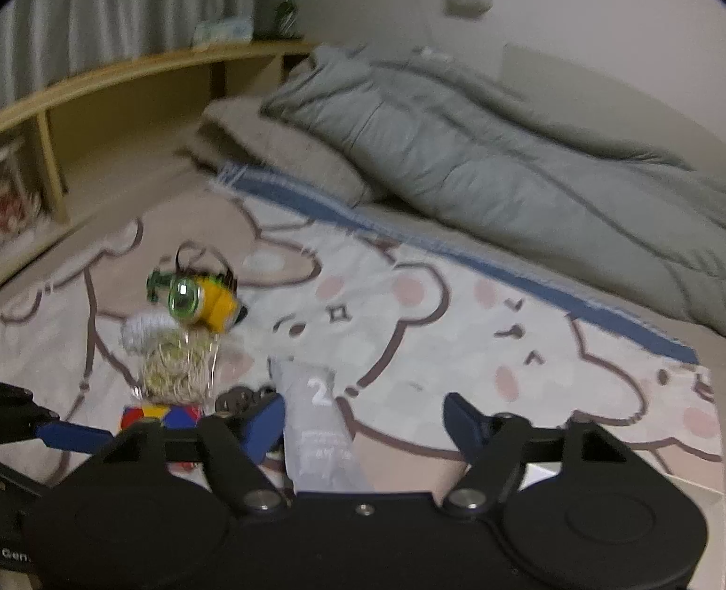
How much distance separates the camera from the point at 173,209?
0.551m

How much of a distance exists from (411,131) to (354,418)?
1.773 feet

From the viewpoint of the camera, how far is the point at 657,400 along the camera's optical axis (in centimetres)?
32.6

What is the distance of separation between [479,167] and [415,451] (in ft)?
1.751

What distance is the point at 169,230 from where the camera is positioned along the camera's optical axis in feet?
1.701

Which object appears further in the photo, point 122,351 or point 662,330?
point 662,330

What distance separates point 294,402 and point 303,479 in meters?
0.067

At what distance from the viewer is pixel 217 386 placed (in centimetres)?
33.2

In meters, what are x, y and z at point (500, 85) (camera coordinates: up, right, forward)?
(0.639, 0.412, 0.865)

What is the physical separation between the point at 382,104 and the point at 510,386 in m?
0.579

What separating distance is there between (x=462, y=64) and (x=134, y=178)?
1000 mm

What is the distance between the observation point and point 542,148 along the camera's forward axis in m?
0.640

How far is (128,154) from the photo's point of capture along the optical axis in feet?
2.547

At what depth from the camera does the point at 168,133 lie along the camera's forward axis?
87.1 centimetres

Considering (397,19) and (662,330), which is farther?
(397,19)

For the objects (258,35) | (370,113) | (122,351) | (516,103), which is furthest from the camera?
(258,35)

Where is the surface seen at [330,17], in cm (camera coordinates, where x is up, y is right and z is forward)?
(101.7, -12.2, 97.5)

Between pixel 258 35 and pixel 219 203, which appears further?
pixel 258 35

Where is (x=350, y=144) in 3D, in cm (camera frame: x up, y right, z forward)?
(28.7, -2.4, 62.5)

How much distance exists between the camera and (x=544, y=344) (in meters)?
0.390

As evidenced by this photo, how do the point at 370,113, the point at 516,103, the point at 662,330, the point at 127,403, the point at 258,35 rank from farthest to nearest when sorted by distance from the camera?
1. the point at 258,35
2. the point at 516,103
3. the point at 370,113
4. the point at 662,330
5. the point at 127,403

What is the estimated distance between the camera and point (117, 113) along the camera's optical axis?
689 mm

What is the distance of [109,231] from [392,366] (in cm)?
58.0
